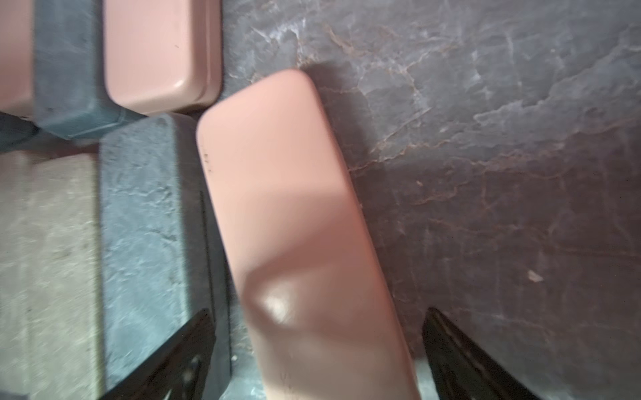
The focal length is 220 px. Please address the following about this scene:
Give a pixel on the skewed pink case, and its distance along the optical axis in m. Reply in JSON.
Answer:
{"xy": [284, 194], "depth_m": 0.109}

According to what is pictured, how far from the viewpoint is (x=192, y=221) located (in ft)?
0.408

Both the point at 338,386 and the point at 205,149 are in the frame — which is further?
the point at 205,149

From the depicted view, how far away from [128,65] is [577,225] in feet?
0.817

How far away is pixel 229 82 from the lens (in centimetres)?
15.2

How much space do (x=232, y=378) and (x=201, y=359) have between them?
0.080 meters

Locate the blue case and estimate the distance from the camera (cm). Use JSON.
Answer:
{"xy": [149, 225], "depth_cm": 12.4}

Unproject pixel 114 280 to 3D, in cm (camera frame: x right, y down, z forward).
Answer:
(-11.9, 4.6, 13.2)

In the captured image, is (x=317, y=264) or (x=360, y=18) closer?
(x=317, y=264)

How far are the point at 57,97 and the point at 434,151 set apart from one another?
0.788 ft

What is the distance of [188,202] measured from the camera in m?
0.123

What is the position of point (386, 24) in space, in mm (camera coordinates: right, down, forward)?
(39, -89, 124)

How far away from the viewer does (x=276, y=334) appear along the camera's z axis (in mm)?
104

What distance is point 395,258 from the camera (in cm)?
12.0

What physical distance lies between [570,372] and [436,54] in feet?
0.493

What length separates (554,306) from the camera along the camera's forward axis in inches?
3.96

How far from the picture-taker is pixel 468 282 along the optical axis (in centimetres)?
11.0

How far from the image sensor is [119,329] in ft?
0.425

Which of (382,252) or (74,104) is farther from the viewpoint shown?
(74,104)
